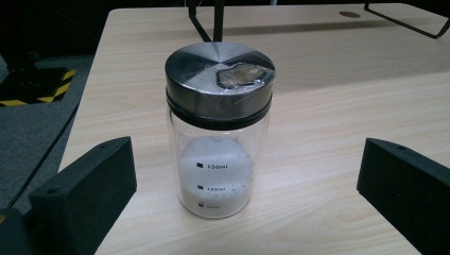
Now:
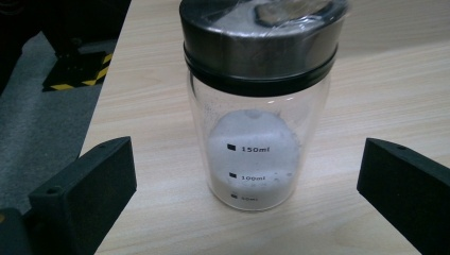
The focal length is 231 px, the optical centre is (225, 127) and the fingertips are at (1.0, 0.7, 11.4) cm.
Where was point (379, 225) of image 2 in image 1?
[311, 225]
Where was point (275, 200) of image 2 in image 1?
[233, 208]
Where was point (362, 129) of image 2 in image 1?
[302, 150]
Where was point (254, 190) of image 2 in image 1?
[216, 199]
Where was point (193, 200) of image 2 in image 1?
[166, 211]
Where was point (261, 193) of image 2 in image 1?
[222, 202]
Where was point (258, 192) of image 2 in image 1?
[220, 201]
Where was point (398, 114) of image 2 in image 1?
[329, 139]
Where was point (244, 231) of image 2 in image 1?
[209, 234]
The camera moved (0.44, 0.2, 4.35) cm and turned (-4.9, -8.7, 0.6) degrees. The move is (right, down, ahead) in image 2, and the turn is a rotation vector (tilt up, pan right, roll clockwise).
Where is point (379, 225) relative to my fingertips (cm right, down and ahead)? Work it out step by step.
Match in image 1: (311, 225)
Lens distortion: small
Without the rotation = (311, 225) rotated by (4.9, 8.7, -0.6) degrees = (351, 207)
Shift in x = 351 - 379 = -28 px
Pixels from centre = 351 - 225 = 126 px
Depth = (focal length * move right - pixels from centre * move ahead) / shift = (231 * 0.44 - 126 * 4.35) / (-28) = (101.64 - 548.1) / (-28) = -446.46 / (-28) = 15.9 cm
Right of the camera = (x - centre x) * depth / focal length = (379 - 225) * 15.9 / 231 = 10.6 cm
Down from the camera = (y - centre y) * depth / focal length = (225 - 127) * 15.9 / 231 = 6.7 cm
From the fingertips = (right, down, depth) - fingertips = (10.6, 6.7, 15.9) - (1.0, 0.7, 11.4) = (9.6, 6.0, 4.5) cm
Between the fingers? no
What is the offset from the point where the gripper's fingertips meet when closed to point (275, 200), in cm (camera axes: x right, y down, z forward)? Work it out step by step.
Match in image 1: (233, 208)
Lens distortion: small
Without the rotation = (233, 208) rotated by (4.9, 8.7, -0.6) degrees = (269, 187)
Shift in y = 187 - 200 = -13 px
Pixels from centre = 187 - 127 = 60 px
Depth = (focal length * move down - pixels from centre * move ahead) / shift = (231 * 0.2 - 60 * 4.35) / (-13) = (46.2 - 261) / (-13) = -214.8 / (-13) = 16.5 cm
Right of the camera = (x - centre x) * depth / focal length = (275 - 225) * 16.5 / 231 = 3.6 cm
Down from the camera = (y - centre y) * depth / focal length = (200 - 127) * 16.5 / 231 = 5.2 cm
From the fingertips = (right, down, depth) - fingertips = (3.6, 5.2, 16.5) - (1.0, 0.7, 11.4) = (2.6, 4.5, 5.1) cm
Between the fingers? no
